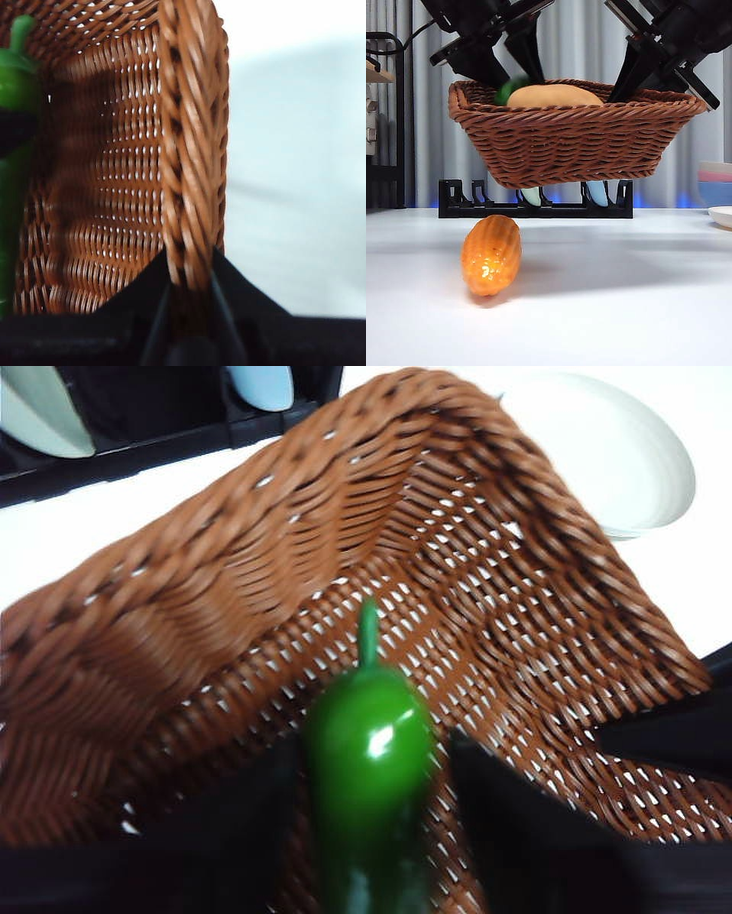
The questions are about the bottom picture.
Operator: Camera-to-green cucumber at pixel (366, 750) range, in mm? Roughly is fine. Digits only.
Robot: 118
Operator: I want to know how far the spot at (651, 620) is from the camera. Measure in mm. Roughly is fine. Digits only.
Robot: 194
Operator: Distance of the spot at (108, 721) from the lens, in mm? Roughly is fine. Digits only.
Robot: 199
